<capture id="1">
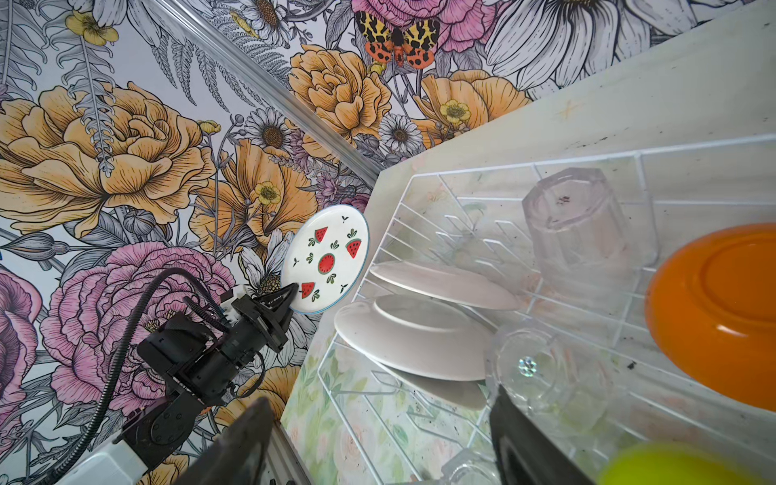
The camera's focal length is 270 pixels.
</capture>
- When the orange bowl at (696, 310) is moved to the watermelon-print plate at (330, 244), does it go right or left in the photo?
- Left.
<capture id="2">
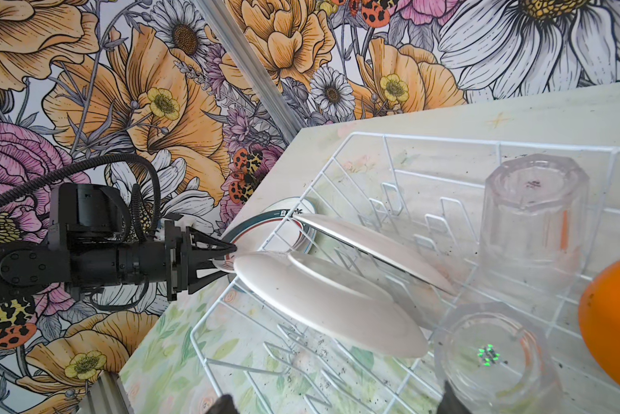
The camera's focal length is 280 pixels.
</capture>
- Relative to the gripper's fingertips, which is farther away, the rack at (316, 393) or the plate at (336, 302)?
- The rack.
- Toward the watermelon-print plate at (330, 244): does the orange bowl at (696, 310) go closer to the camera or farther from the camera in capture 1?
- Farther.
